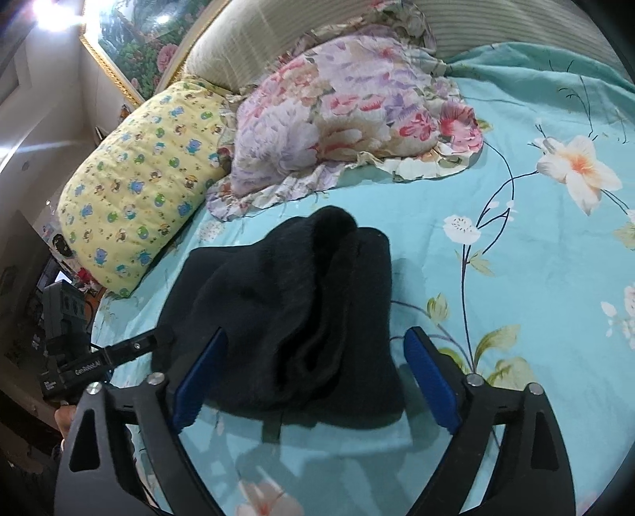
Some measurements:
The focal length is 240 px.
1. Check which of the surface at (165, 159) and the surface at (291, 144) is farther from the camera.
the surface at (165, 159)
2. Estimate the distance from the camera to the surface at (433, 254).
0.176 metres
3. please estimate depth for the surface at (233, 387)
0.147 metres
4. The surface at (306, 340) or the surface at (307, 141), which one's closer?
the surface at (306, 340)
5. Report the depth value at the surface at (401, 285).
0.177 metres
